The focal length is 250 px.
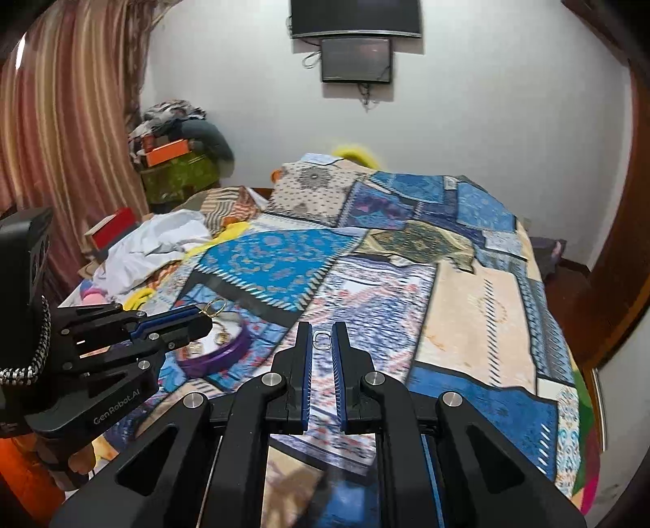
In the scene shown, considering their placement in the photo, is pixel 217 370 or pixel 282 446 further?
pixel 217 370

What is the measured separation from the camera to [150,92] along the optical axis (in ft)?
4.543

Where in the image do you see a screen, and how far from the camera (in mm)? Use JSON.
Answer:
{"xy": [355, 58], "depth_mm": 981}

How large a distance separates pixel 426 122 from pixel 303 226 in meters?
1.101

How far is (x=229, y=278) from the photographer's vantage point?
1.265 feet

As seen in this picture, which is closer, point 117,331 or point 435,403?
point 435,403

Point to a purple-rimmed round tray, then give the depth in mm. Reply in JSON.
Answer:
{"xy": [228, 353], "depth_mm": 260}

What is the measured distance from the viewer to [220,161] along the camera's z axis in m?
1.679

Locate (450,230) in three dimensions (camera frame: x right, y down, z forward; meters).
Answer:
(0.312, -0.089, 0.521)

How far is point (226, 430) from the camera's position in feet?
0.181

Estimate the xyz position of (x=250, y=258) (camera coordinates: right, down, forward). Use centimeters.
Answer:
(-11.3, -1.8, 42.0)

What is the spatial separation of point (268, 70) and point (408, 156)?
1.034 metres

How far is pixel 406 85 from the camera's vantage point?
1054 mm

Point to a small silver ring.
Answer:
[322,339]

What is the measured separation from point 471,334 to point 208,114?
1982mm

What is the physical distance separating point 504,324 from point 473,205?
50.6 centimetres

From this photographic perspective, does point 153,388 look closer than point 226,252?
Yes

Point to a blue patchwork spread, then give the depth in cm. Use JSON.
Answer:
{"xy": [406, 284], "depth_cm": 31.8}

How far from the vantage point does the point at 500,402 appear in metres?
0.170

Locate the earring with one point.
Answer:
(213, 306)

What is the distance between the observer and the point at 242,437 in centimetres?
5.3

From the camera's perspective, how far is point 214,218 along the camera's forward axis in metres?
1.003
